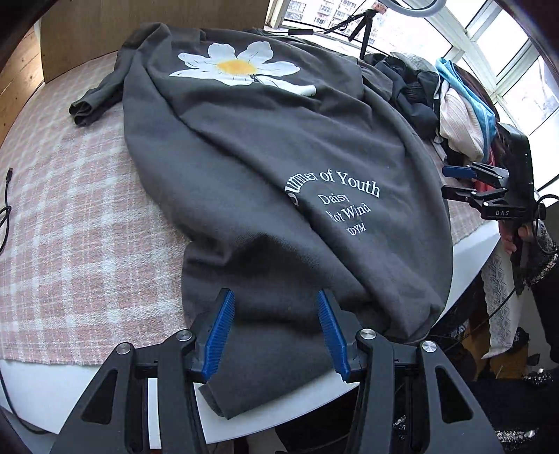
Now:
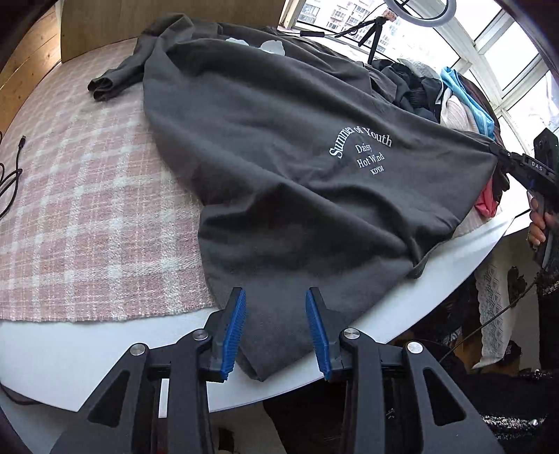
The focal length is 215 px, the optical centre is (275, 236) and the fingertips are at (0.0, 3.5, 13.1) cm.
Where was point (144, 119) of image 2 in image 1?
[126, 145]
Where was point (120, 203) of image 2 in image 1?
[110, 242]
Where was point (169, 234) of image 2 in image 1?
[164, 275]
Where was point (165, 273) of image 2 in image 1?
[164, 317]
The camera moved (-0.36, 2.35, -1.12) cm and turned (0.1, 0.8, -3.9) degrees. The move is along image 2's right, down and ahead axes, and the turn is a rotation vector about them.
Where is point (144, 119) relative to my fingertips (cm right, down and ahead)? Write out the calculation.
Same point in image 1: (126, 145)
Lens distortion: too large to triangulate
Estimated depth ≈ 17.3 cm
Right of the camera ≈ -14.0 cm
Down from the camera ≈ -12.6 cm
Offset = (right, down, depth) − fingertips = (-14.0, -12.6, 17.3) − (0.0, 3.5, 13.1) = (-14.0, -16.1, 4.2) cm
Between the fingers? no
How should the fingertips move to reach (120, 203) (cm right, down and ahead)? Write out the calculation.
Same point in image 1: (110, 242)
Lens distortion: too large to triangulate
Estimated depth ≈ 13.8 cm
Right of the camera ≈ -12.4 cm
Down from the camera ≈ -2.7 cm
Offset = (right, down, depth) − fingertips = (-12.4, -2.7, 13.8) − (0.0, 3.5, 13.1) = (-12.4, -6.2, 0.7) cm
Between the fingers? no
